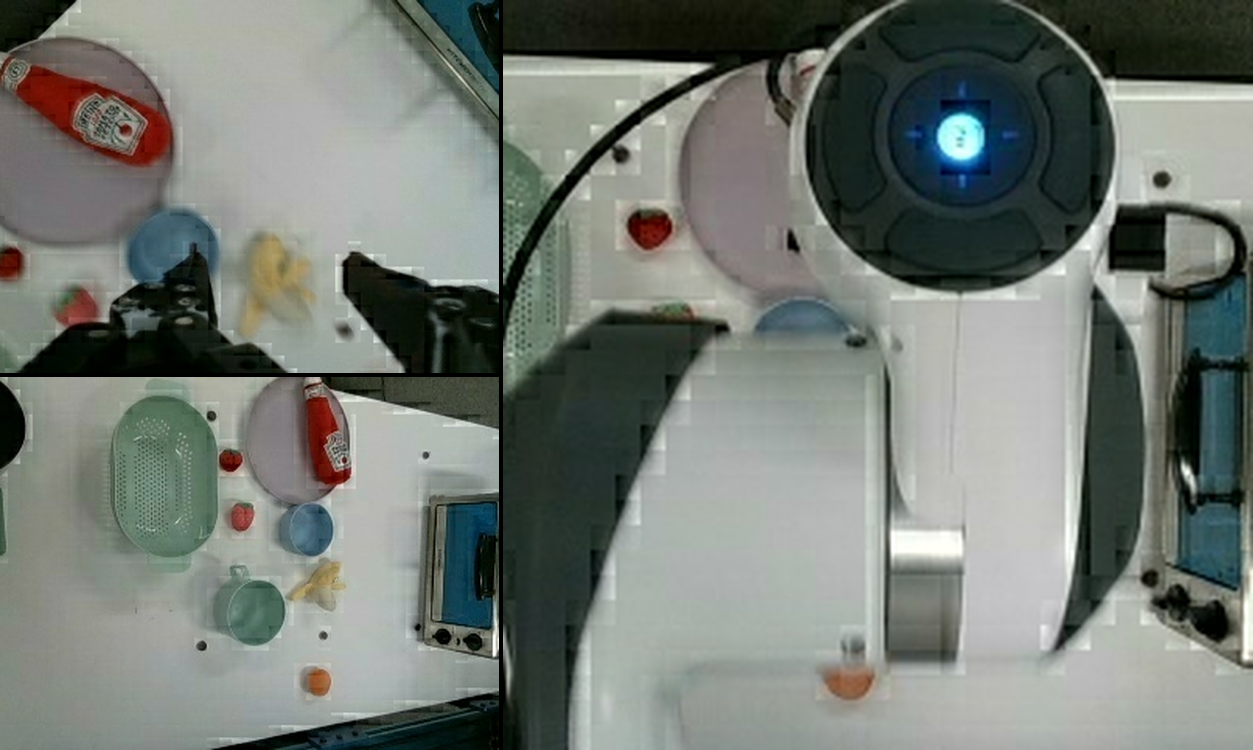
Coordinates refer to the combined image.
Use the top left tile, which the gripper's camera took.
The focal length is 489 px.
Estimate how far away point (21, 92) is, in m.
0.586
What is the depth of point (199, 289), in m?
0.131
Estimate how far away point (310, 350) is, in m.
0.620
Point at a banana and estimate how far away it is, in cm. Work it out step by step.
Location: (272, 278)
Opposite edges: (245, 284), (310, 289)
Span in pixels = sqrt((310 - 245)^2 + (289 - 284)^2) = 65 px
Real span: about 8.3 cm
Distance = focal length * real span / span in pixels = 489 * 8.3 / 65 = 62.4 cm
